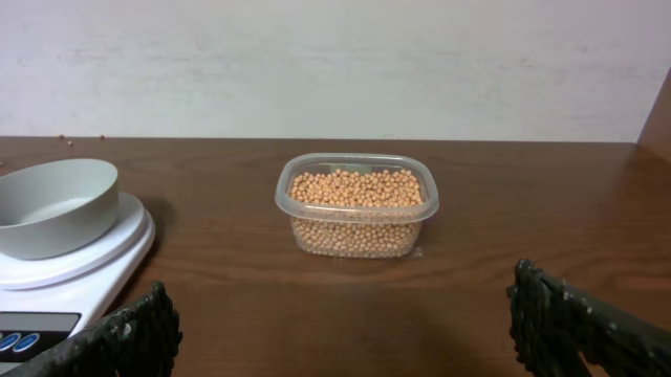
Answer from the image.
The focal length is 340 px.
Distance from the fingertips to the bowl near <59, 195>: 39.3 centimetres.
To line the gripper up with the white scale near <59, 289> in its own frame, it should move 23.3 centimetres to the left and 12.8 centimetres down.
